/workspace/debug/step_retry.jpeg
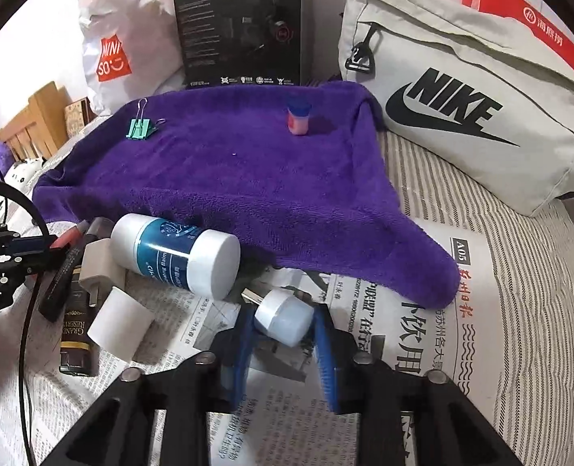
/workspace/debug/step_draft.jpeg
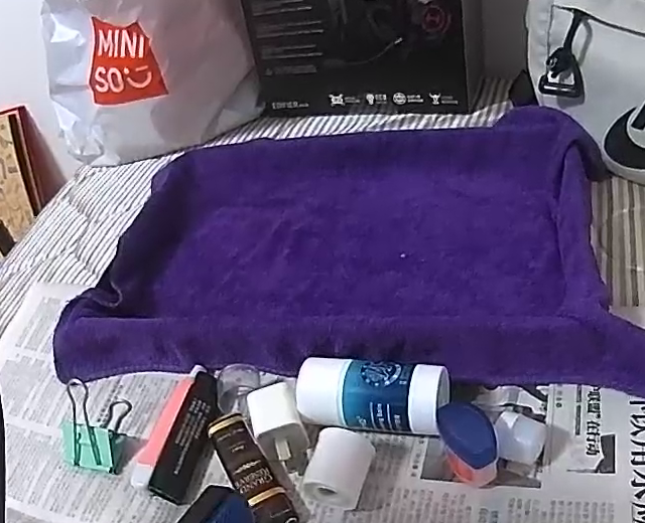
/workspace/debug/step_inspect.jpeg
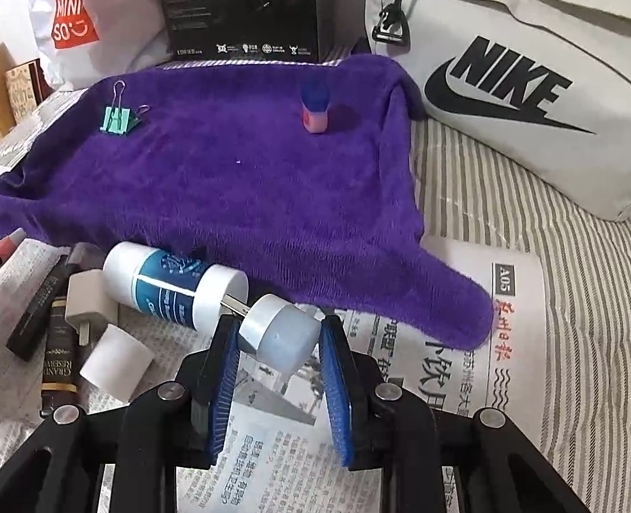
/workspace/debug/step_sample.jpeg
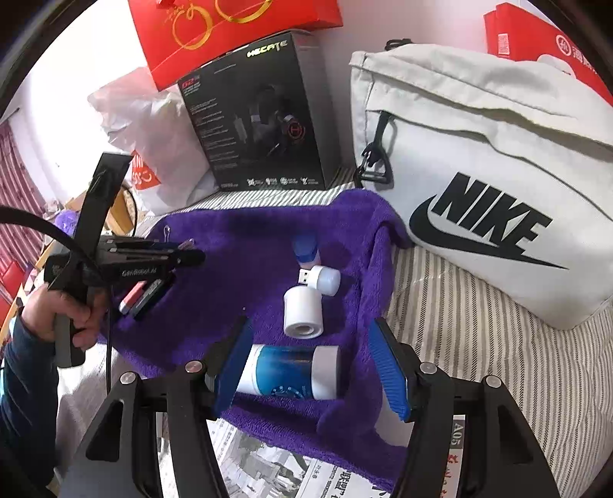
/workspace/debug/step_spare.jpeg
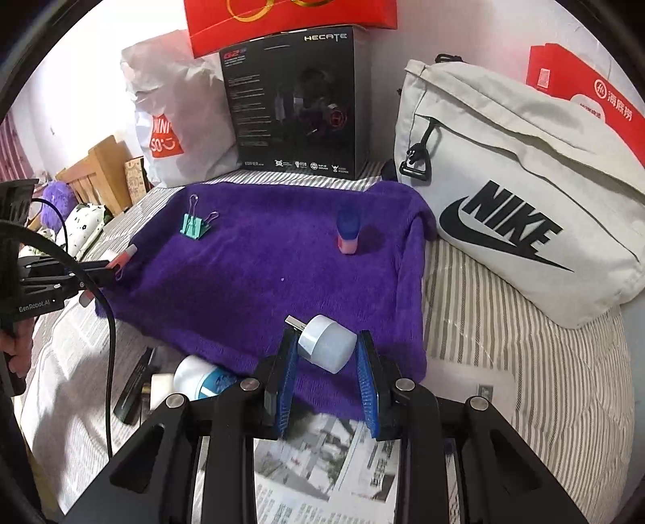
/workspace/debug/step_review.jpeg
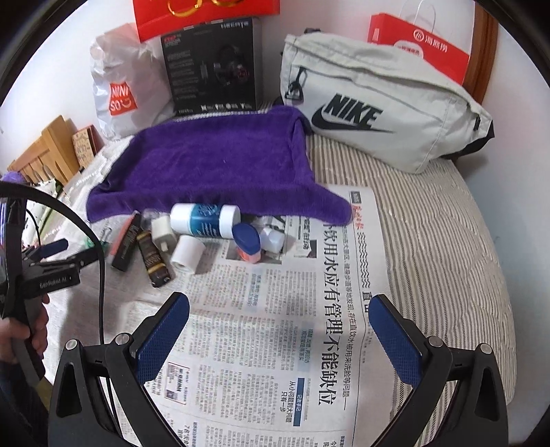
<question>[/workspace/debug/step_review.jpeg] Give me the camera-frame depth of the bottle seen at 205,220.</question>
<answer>It's 21 cm away.</answer>
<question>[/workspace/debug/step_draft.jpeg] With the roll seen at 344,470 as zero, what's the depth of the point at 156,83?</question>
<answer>27 cm farther.</answer>
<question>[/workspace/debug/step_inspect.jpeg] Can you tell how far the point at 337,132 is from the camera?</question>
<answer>Depth: 27 cm.</answer>
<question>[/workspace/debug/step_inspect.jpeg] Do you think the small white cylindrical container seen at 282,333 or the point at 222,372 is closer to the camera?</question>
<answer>The point at 222,372, I think.</answer>
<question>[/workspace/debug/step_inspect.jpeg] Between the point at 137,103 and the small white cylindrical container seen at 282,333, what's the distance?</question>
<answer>They're about 33 cm apart.</answer>
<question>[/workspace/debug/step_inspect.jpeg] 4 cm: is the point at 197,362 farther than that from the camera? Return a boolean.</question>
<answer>True</answer>
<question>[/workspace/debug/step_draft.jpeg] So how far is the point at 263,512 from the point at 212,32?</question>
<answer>44 cm</answer>
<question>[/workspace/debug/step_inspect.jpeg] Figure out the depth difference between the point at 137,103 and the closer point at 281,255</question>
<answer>by 15 cm</answer>
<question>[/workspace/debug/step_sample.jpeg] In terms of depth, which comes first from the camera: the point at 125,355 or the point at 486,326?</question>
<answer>The point at 486,326 is in front.</answer>
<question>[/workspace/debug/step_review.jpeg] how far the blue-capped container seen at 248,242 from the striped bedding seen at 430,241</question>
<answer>About 24 cm apart.</answer>
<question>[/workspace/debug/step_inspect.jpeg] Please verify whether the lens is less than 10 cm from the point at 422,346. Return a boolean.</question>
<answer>False</answer>
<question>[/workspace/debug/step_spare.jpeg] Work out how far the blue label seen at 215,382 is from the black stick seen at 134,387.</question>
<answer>That's roughly 10 cm.</answer>
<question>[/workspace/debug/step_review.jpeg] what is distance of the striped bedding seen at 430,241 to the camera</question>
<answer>The striped bedding seen at 430,241 sits about 23 cm away.</answer>
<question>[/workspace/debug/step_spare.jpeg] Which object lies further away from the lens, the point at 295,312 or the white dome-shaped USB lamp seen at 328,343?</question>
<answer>It would be the point at 295,312.</answer>
